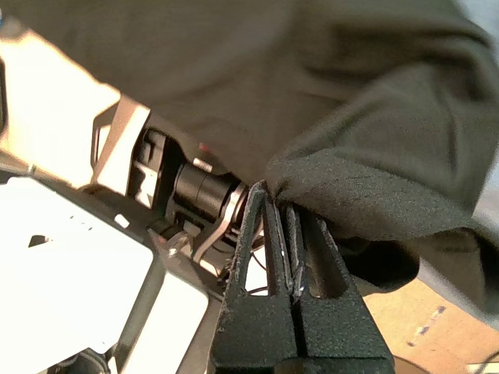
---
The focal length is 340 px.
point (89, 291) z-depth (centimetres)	34.4
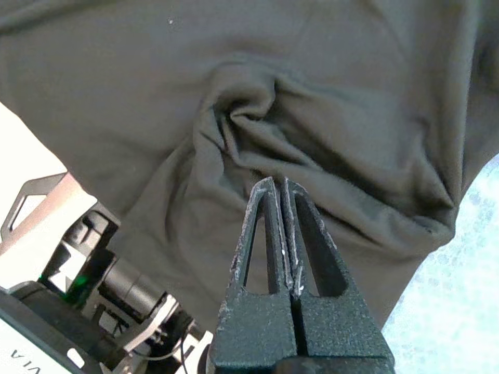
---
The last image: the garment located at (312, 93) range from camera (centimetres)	19.8
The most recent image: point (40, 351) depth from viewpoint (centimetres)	31.5
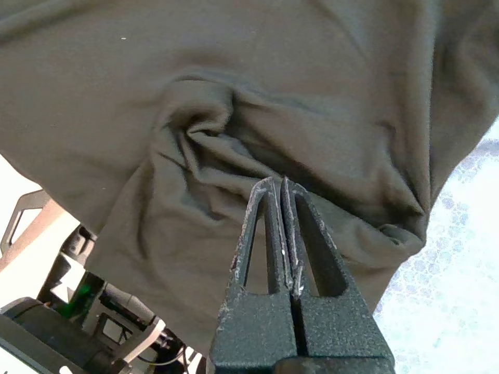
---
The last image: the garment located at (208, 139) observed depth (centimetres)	19.0
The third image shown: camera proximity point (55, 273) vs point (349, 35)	point (349, 35)
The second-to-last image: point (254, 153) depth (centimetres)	20.5
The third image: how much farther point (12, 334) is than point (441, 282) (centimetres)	14.2
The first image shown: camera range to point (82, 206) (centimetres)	40.6
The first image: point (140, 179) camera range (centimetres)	77.8
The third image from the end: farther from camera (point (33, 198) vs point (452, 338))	point (452, 338)
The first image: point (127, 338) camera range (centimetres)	36.4
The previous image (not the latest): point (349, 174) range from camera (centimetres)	20.7
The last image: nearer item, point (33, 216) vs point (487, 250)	point (487, 250)
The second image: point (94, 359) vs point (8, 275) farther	point (8, 275)
